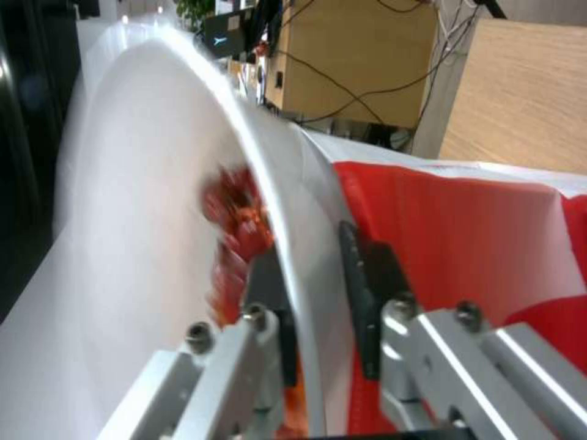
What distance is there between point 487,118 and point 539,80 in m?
0.062

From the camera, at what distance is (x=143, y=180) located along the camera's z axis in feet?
0.610

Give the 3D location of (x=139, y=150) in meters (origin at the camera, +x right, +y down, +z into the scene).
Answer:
(-0.091, -0.033, 0.176)

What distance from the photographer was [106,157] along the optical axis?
6.84 inches

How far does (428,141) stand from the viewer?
1.548 meters

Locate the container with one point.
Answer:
(153, 201)

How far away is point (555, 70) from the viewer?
30.3cm

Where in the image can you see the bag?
(453,238)

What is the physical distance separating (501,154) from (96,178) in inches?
16.05

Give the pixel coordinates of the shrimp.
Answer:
[238,220]

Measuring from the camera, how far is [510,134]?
0.344 metres

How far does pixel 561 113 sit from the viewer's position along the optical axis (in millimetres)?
296

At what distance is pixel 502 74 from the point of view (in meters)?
0.359

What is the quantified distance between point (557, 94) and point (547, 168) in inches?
2.20

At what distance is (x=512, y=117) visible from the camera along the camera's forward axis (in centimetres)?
34.4

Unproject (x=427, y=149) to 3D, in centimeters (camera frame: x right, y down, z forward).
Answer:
(69.7, -29.2, 155.9)

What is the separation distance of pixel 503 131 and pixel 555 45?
76 millimetres
